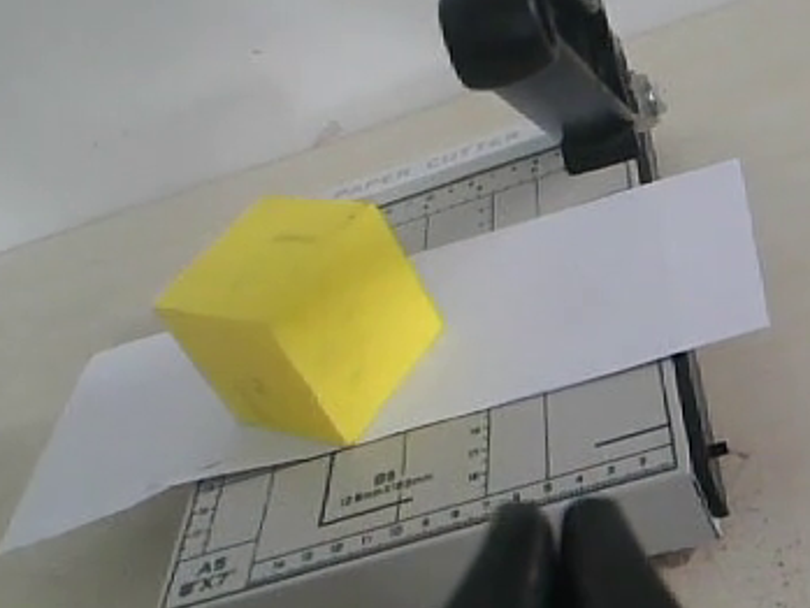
Is the part of the paper at pixel (613, 284) lost if only the right half of the frame is kept? No.
Where should a robot be, left or right of the paper at pixel (613, 284), to push it away from the side edge of the picture it's nearest? Right.
